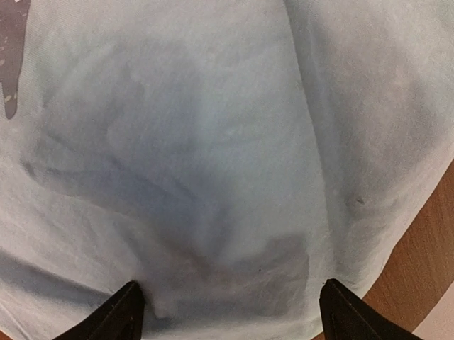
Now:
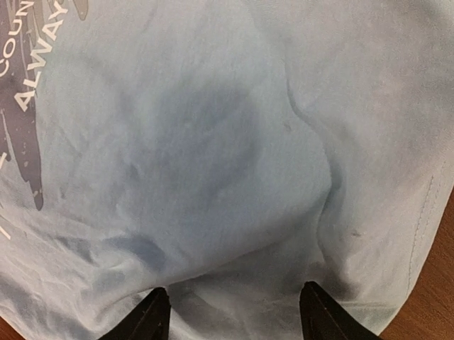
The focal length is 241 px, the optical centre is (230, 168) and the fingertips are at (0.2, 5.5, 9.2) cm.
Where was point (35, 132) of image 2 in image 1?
[24, 27]
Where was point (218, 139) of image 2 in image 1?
[238, 77]
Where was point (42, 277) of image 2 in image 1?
out of view
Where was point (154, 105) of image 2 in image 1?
[178, 27]
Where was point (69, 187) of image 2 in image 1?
[54, 95]
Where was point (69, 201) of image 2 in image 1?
[51, 112]
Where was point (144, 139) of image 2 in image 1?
[159, 58]
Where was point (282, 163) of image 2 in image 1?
[292, 115]
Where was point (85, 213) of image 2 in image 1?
[67, 131]
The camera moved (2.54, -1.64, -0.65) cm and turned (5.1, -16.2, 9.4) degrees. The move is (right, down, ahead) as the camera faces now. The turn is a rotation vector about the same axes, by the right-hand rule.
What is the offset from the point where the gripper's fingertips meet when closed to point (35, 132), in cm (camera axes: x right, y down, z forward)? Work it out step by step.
Match in image 1: (24, 27)
Lens distortion: too large to triangulate
Depth ≈ 8.4 cm
Right of the camera ≈ -8.8 cm
Down from the camera ≈ -1.6 cm
Offset = (right, down, depth) - fingertips = (-8.8, -1.6, 8.4) - (0.2, 5.5, 9.2) = (-9.0, -7.1, -0.8) cm
Between the fingers? no
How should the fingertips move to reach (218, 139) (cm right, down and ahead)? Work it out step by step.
Match in image 1: (238, 77)
Lens distortion: small
Corrected for the turn = (238, 77) rotated by (-5.1, 16.2, -9.4) degrees = (293, 92)
Shift in x = 293 - 218 = 75 px
Pixels from centre = 293 - 230 = 63 px
Depth = (focal length × move right - pixels from centre × move ahead) / shift = (241 × 2.54 - 63 × (-0.65)) / 75 = (612.14 - (-40.95)) / 75 = 653.09 / 75 = 8.7 cm
Right of the camera = (x - centre x) × depth / focal length = (218 - 230) × 8.7 / 241 = -0.4 cm
Down from the camera = (y - centre y) × depth / focal length = (139 - 168) × 8.7 / 241 = -1.0 cm
Offset = (right, down, depth) - fingertips = (-0.4, -1.0, 8.7) - (0.2, 5.5, 9.2) = (-0.6, -6.5, -0.5) cm
Between the fingers? no
